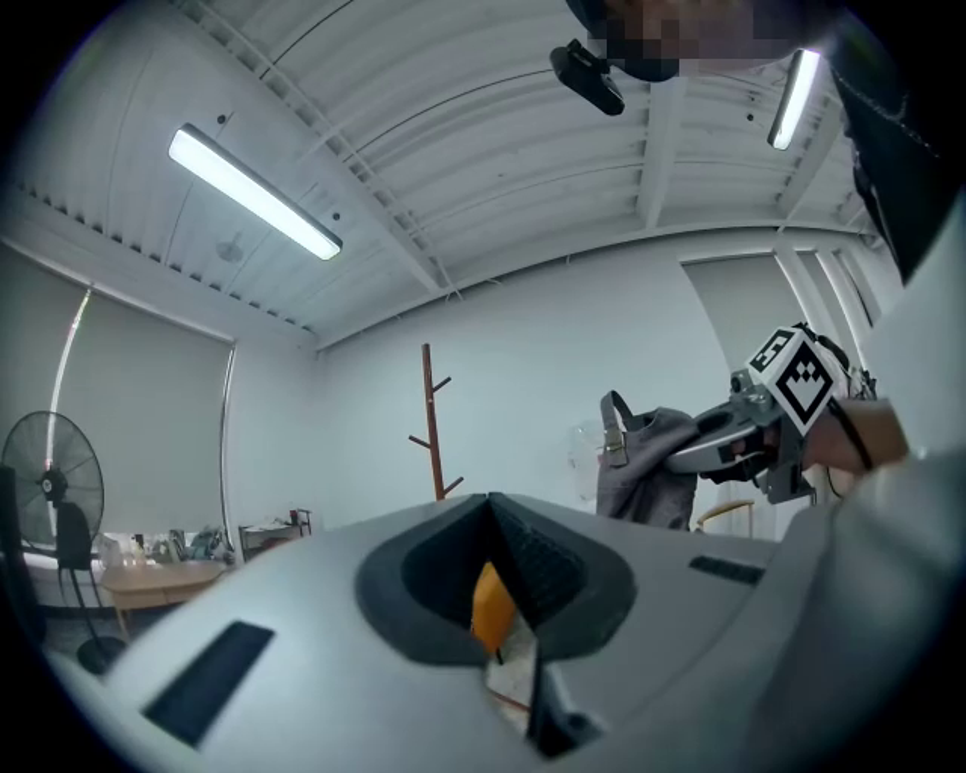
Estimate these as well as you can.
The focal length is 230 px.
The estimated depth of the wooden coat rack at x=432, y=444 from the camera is 81 cm.
